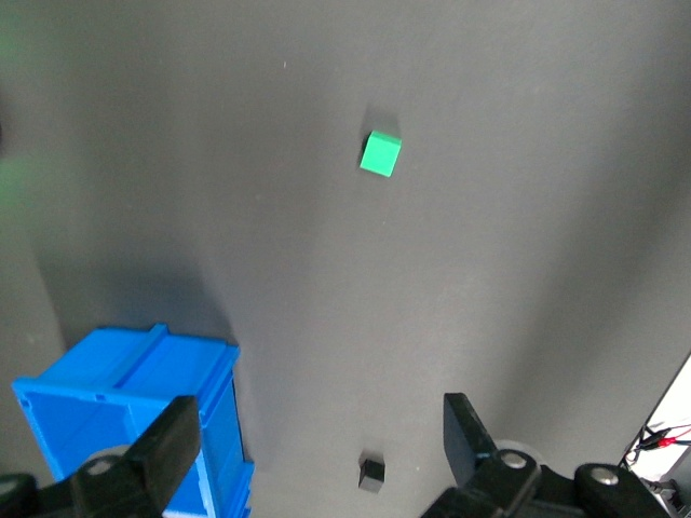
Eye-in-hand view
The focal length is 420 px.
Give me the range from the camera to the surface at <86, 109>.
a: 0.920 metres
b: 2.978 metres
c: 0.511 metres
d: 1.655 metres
c: 0.511 metres

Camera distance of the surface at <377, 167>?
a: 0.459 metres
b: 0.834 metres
a: 0.459 metres

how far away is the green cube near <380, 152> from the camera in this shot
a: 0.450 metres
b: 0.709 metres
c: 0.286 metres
a: 0.450 metres

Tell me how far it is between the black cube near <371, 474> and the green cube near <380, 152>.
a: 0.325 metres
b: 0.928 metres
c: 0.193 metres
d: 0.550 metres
d: 0.550 metres

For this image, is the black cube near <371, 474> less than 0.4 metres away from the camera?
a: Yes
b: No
b: No

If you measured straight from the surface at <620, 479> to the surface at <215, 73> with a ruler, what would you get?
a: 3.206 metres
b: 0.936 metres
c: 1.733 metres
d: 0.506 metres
d: 0.506 metres

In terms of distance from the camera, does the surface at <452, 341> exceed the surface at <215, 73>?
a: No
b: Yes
b: Yes

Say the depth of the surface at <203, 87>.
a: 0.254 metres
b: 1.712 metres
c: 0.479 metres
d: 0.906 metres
c: 0.479 metres

